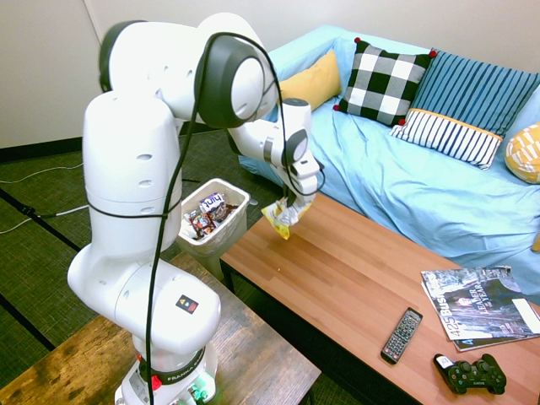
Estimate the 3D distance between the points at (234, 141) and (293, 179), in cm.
21.3
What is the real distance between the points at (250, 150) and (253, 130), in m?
0.048
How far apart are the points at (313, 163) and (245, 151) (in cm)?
18.9
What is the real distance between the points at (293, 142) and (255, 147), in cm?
9.2
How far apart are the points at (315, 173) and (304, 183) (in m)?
0.039
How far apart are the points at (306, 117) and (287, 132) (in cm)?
8.1
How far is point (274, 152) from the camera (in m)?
0.751
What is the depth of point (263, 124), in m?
0.773
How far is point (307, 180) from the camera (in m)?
0.858
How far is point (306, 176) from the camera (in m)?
0.848
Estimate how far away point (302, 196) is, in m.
0.885
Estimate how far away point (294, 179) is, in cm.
90.8
